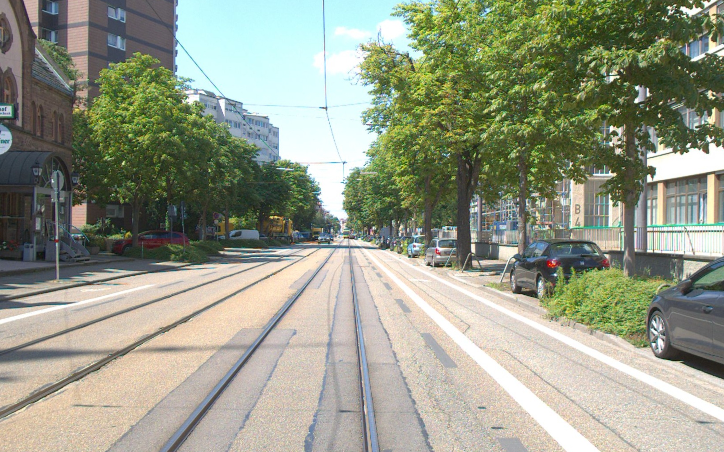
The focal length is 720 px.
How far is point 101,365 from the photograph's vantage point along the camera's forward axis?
810 centimetres

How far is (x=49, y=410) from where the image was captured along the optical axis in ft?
19.9

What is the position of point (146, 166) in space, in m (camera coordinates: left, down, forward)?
(12.01, -3.16, 40.10)

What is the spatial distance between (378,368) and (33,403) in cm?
358

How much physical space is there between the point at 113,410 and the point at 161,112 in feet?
110

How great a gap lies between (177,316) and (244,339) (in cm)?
319

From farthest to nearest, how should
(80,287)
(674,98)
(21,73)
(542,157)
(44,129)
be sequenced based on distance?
(44,129) > (21,73) > (542,157) > (80,287) > (674,98)

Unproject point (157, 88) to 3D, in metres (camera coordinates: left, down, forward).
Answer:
(11.36, -7.30, 39.89)

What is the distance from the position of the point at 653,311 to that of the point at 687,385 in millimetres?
2263

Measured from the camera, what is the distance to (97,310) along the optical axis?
45.5 feet

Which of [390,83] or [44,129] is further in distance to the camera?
[44,129]

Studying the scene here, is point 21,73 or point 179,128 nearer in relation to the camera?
point 21,73

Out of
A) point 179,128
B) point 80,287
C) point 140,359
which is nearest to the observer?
point 140,359

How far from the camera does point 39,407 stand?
624 cm

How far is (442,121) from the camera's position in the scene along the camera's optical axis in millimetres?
28567

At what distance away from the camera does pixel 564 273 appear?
14.8 m

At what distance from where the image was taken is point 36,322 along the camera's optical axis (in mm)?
12110

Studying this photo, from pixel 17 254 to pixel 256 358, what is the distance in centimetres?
2278

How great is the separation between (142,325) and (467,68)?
1332cm

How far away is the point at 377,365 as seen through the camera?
27.3ft

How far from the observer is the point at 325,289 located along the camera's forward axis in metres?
19.8

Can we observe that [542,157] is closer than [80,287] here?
No

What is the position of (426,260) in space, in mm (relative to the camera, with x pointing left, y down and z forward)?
(-3583, 1868, 39867)
